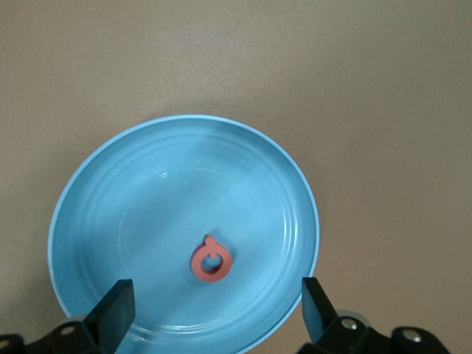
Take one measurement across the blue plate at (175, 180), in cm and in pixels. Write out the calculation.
Real size ≈ 19.4 cm
Opposite edges: (49, 234), (318, 234)
Size in pixels = 318 − 49 = 269 px
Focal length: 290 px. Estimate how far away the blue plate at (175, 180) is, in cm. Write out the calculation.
Depth = focal length × real size ÷ size in pixels = 290 × 19.4 ÷ 269 = 20.9 cm
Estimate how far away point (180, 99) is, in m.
0.217
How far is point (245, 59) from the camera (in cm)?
22.3
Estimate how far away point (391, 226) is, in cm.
27.8
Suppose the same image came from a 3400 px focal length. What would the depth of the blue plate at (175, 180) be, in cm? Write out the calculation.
Depth = focal length × real size ÷ size in pixels = 3400 × 19.4 ÷ 269 = 245.2 cm
